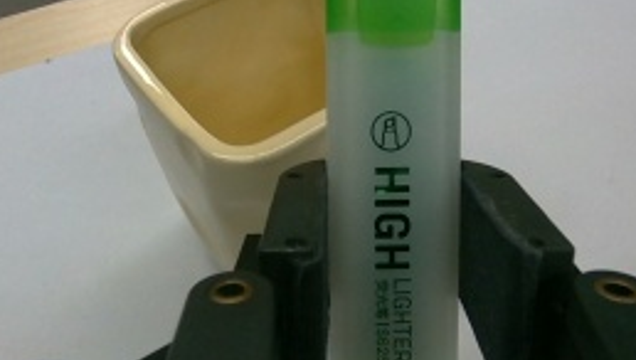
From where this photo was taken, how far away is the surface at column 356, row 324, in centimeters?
approx. 9.2 centimeters
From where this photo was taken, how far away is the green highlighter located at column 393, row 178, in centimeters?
approx. 8.8 centimeters
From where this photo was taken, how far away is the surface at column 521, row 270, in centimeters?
approx. 7.4 centimeters
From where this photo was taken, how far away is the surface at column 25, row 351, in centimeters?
approx. 23.2 centimeters
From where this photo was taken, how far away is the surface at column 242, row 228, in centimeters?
approx. 17.1 centimeters
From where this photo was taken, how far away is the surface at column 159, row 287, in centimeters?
approx. 24.7 centimeters
